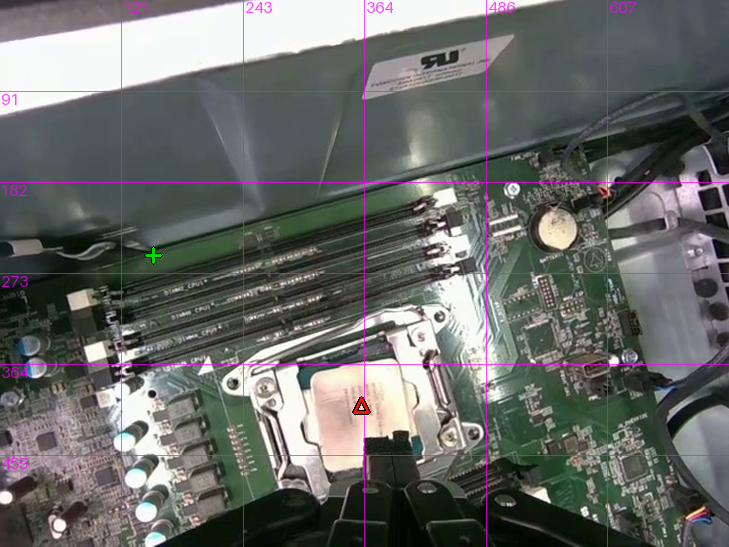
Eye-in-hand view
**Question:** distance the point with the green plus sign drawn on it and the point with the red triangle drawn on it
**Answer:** 106 mm

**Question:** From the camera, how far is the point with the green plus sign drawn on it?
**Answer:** 185 mm

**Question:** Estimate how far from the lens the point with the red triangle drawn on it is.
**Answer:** 190 mm

